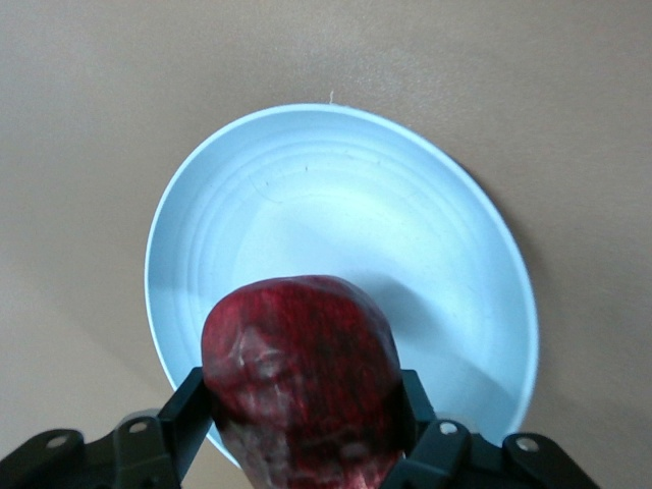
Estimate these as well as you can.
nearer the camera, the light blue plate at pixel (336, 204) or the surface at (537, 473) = surface at (537, 473)
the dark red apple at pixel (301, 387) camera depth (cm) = 12
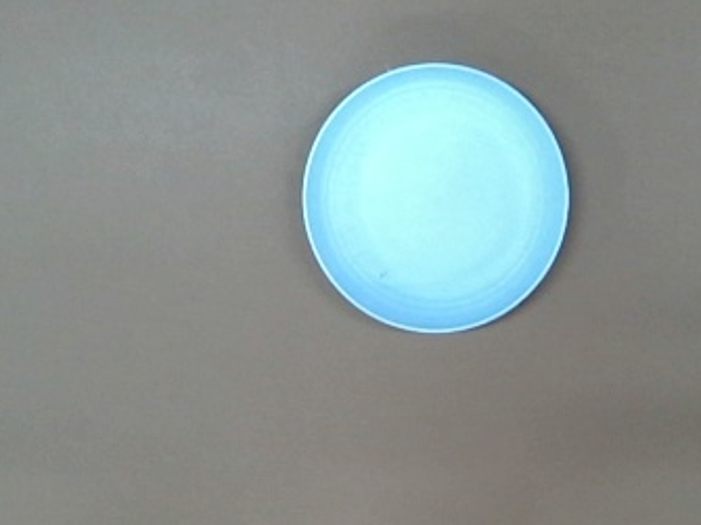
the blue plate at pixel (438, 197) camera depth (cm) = 62
